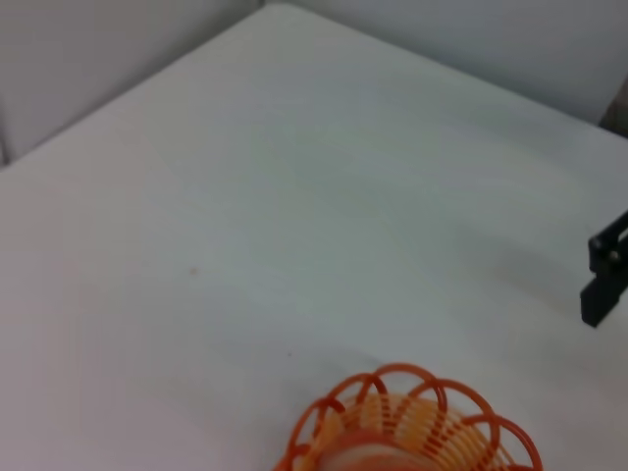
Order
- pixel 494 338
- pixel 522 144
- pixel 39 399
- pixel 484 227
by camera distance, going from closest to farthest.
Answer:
pixel 39 399, pixel 494 338, pixel 484 227, pixel 522 144

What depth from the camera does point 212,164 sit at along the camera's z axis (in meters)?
0.43

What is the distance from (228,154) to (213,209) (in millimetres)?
62

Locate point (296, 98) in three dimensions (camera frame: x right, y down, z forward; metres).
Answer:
(-0.009, -0.121, 0.517)

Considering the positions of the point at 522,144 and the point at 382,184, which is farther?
the point at 522,144

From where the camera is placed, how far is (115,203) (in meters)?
0.39

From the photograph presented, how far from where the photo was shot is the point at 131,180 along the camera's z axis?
1.330 feet

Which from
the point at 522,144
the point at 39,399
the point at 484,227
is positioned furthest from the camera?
the point at 522,144

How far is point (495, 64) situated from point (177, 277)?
405 millimetres

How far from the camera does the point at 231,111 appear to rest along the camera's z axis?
0.48 meters

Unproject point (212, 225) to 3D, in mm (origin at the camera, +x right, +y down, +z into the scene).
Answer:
(-62, -8, 390)

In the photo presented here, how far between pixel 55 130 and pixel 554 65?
1.459 feet

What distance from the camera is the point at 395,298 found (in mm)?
375

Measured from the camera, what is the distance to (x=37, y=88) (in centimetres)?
40.1

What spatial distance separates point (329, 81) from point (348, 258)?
8.71 inches

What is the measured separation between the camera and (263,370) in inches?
12.62

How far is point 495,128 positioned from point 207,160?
26.9 centimetres

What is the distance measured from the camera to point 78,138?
0.42 meters

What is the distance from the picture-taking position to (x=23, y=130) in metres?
0.41

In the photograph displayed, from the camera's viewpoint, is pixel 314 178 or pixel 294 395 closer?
pixel 294 395

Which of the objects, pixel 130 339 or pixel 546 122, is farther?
pixel 546 122

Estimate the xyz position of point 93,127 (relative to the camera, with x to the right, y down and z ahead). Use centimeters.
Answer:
(-15.5, -8.1, 43.7)
